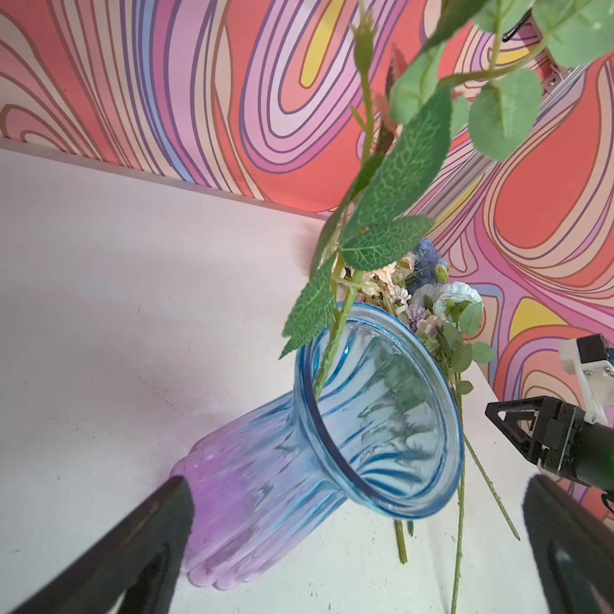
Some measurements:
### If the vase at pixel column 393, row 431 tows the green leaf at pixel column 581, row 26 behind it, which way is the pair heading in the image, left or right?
left

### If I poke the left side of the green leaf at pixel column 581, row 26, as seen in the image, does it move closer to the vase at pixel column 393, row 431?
no

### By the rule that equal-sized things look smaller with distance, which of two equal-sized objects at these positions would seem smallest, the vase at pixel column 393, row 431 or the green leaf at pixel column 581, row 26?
the vase

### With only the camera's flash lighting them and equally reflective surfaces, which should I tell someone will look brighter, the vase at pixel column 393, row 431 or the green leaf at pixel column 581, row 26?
the green leaf

